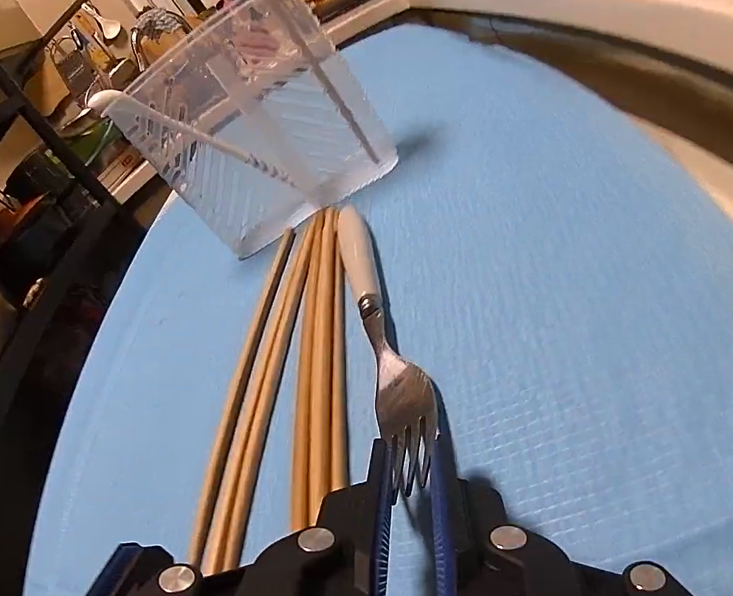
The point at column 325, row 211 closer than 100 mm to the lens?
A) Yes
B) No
B
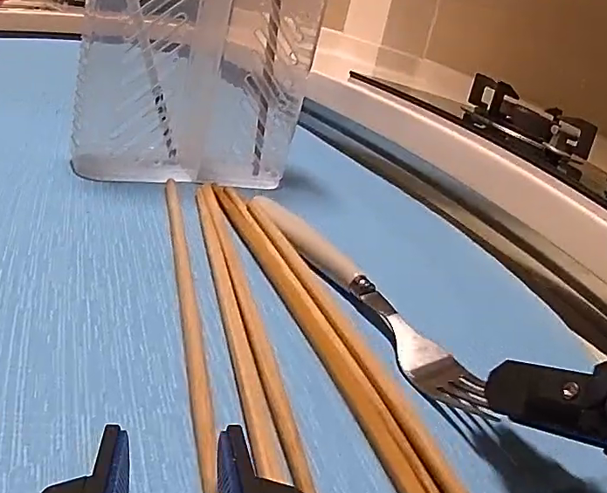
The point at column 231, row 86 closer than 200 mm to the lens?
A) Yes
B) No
B
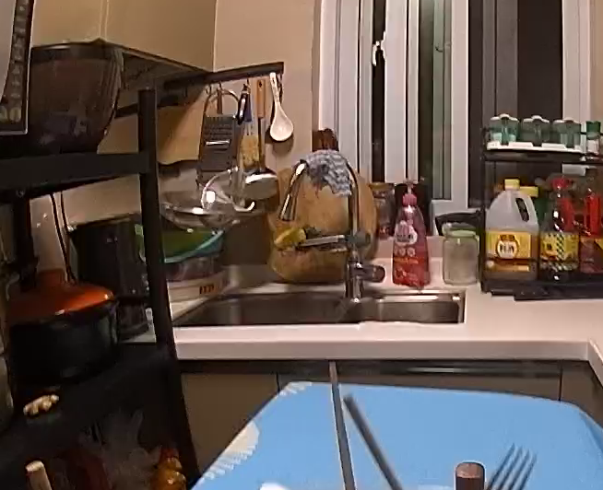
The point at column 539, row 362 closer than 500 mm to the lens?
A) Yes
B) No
B
